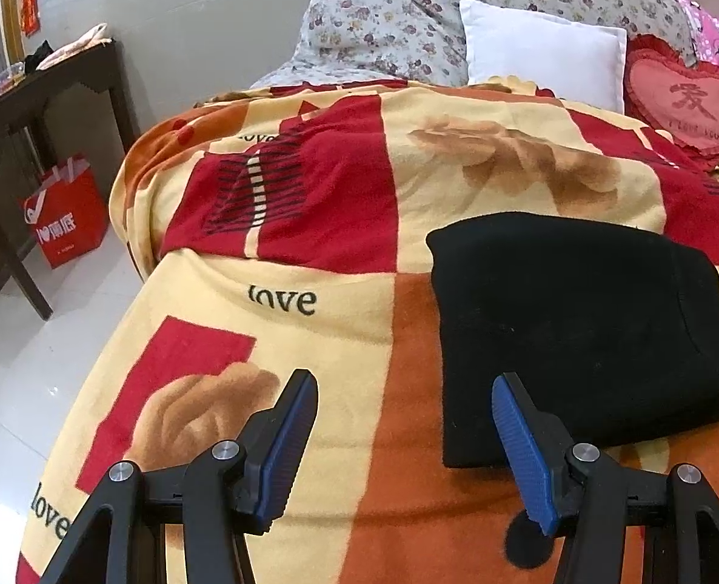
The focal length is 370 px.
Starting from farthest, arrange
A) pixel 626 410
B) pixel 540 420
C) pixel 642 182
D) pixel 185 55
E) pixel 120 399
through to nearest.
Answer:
1. pixel 185 55
2. pixel 642 182
3. pixel 120 399
4. pixel 626 410
5. pixel 540 420

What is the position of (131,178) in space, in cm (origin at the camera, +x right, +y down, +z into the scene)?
(-33.3, -16.0, 45.0)

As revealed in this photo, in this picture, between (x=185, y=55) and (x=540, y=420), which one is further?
(x=185, y=55)

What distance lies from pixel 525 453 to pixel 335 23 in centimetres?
96.5

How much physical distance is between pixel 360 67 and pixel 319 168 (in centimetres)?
64.6

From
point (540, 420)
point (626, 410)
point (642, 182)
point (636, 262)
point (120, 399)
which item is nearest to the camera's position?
point (540, 420)

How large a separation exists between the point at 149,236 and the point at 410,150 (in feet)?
1.169

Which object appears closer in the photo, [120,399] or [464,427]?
[464,427]

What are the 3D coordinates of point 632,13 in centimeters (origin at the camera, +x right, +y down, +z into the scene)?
(66.4, -72.1, 55.3)

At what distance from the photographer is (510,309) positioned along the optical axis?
0.185 m

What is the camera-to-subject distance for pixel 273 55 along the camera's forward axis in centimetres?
109.3

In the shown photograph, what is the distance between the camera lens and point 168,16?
1.001 metres

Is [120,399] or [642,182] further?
[642,182]

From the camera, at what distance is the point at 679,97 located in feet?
1.762

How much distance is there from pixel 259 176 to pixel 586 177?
0.296m

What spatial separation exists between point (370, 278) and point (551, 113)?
1.114 ft

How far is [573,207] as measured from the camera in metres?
0.275

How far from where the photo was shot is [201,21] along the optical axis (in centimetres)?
101.9

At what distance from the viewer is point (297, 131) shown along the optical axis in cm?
34.3

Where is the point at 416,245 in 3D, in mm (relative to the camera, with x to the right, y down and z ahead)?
(46, -37, 296)

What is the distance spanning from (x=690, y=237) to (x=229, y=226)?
0.441m

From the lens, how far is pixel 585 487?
6.0cm

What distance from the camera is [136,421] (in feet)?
0.684
